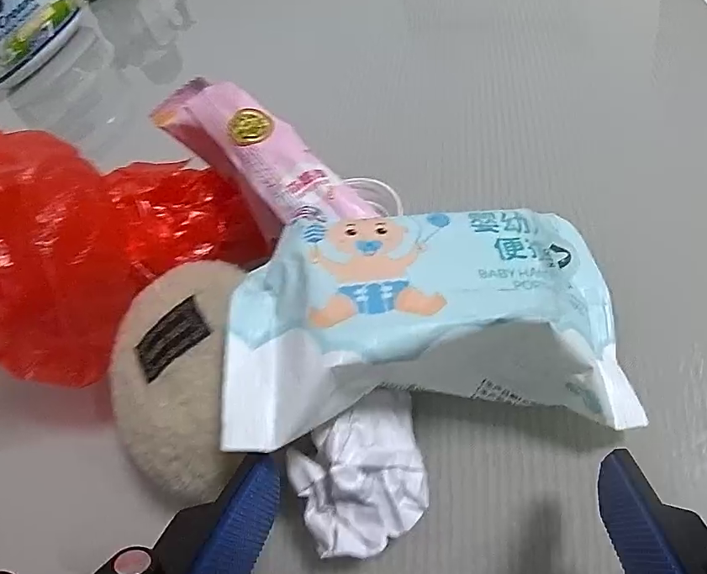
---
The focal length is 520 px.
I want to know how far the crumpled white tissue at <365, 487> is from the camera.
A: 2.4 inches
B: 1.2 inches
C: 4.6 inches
C
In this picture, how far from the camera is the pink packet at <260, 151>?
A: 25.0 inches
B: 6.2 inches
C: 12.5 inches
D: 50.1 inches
B
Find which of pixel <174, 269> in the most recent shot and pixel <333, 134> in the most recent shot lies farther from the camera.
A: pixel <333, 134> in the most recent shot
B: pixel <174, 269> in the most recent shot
A
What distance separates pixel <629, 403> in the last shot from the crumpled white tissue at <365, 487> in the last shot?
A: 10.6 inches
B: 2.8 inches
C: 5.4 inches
B
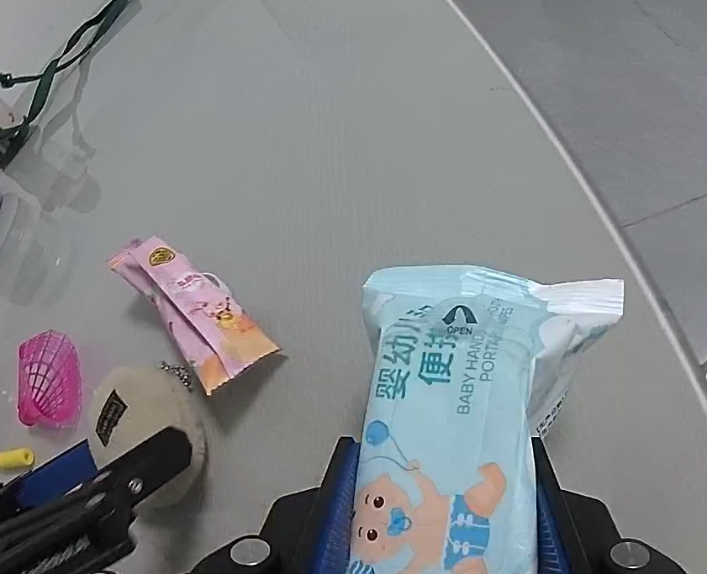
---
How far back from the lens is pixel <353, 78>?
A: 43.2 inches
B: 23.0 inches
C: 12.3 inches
C
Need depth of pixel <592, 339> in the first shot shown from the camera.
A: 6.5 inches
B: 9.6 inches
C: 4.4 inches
C
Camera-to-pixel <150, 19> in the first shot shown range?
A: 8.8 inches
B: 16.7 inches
B
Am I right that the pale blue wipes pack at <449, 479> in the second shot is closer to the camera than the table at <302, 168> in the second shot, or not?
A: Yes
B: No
A
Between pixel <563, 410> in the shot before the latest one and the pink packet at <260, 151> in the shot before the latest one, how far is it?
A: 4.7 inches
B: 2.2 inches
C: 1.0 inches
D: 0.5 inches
A
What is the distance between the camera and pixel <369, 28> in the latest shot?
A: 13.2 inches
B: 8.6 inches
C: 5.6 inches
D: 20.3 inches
A
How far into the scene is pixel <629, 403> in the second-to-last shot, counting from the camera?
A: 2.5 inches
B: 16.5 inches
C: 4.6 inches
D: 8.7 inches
C
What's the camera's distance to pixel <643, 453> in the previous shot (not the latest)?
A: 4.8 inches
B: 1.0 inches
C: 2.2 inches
A
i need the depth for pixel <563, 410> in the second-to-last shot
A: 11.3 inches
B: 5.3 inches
B
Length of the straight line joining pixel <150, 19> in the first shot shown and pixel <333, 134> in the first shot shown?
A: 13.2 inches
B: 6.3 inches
A
